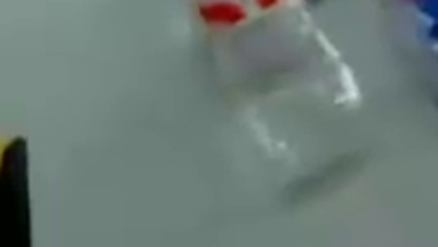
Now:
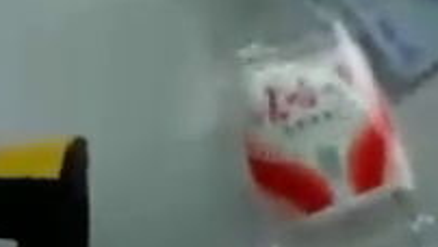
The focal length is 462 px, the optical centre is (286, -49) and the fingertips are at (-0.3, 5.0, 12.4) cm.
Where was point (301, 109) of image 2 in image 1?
out of view
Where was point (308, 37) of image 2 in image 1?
out of view
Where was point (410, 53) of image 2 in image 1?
out of view
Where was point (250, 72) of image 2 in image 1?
out of view
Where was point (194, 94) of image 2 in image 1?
[170, 30]
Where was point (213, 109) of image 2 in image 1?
[186, 30]
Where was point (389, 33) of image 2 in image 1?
out of view
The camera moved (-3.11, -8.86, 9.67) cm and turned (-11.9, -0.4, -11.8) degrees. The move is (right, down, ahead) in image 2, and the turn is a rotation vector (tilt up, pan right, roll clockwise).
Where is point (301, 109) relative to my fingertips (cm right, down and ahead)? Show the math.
Match in image 1: out of view, so can't triangulate
Estimated depth ≈ 13.0 cm
Right of the camera ≈ 0.4 cm
Down from the camera ≈ 4.7 cm
Offset = (right, down, depth) − fingertips = (0.4, 4.7, 13.0) − (-0.3, 5.0, 12.4) = (0.7, -0.3, 0.6) cm
Would the fingertips close on that exact spot? maybe
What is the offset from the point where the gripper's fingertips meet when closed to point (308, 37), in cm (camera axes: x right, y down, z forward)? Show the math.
Match in image 1: out of view, so can't triangulate
Estimated depth ≈ 14.8 cm
Right of the camera = (x − centre x) × depth / focal length = (308 − 286) × 14.8 / 462 = 0.7 cm
Down from the camera = (y − centre y) × depth / focal length = (37 − (-49)) × 14.8 / 462 = 2.8 cm
Offset = (right, down, depth) − fingertips = (0.7, 2.8, 14.8) − (-0.3, 5.0, 12.4) = (1.0, -2.2, 2.4) cm
Would the fingertips close on that exact spot? no
